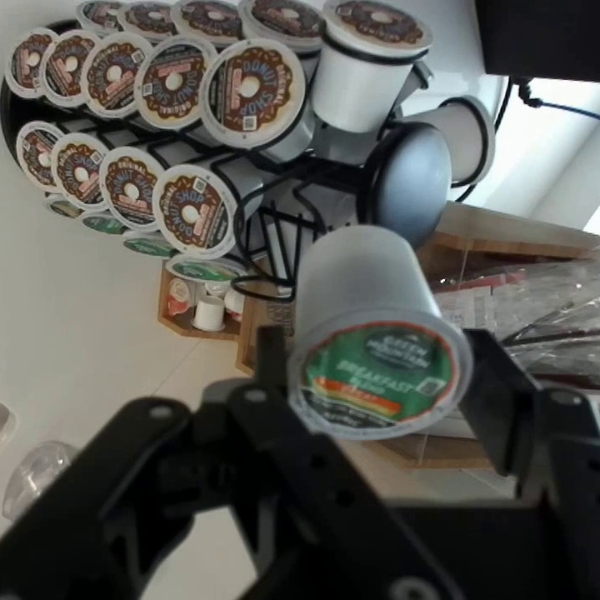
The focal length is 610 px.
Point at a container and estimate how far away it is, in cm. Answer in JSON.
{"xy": [382, 357], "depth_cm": 14.5}
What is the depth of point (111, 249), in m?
0.583
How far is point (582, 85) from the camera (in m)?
1.119
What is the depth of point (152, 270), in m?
0.624
